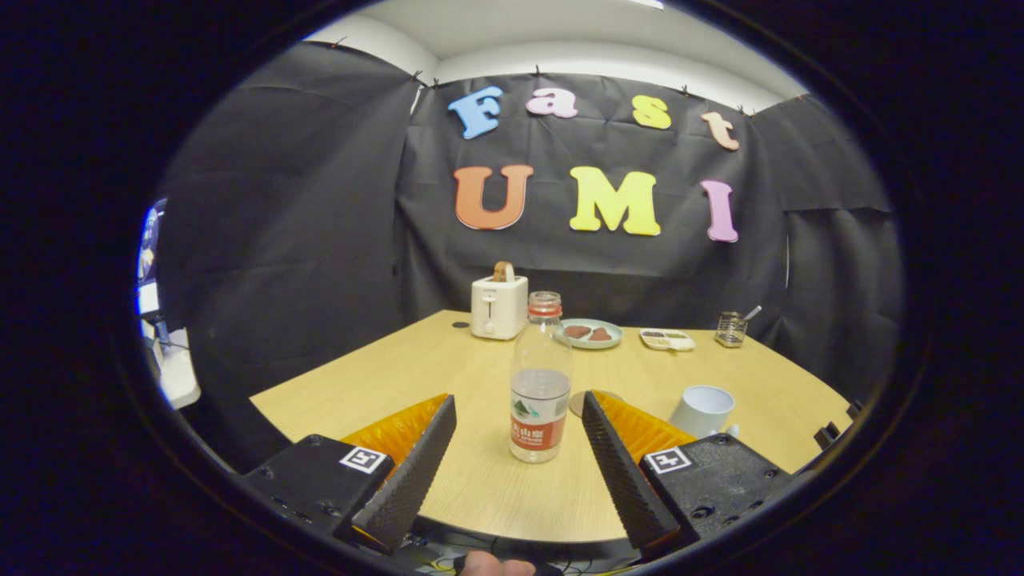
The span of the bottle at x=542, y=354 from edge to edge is 5.0 centimeters.
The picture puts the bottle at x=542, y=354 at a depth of 20.9 centimeters.
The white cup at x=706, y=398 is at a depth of 23.5 centimeters.
